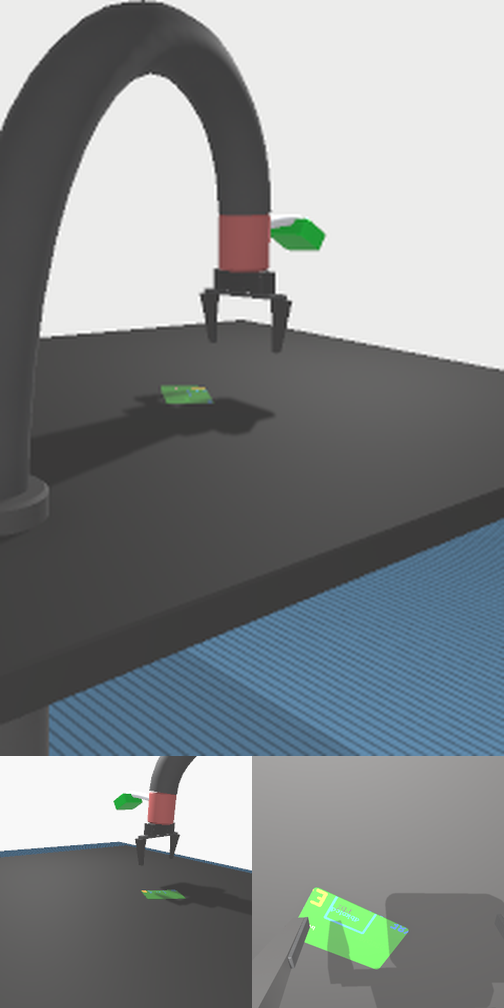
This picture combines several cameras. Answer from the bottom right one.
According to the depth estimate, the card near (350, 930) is 218 millimeters from the camera.
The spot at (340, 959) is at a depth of 234 millimeters.
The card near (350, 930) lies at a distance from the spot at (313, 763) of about 126 millimeters.
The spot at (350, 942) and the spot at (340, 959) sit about 23 millimeters from each other.
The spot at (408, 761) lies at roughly 161 millimeters from the camera.
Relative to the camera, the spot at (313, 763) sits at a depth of 160 millimeters.
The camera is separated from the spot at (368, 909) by 210 millimeters.
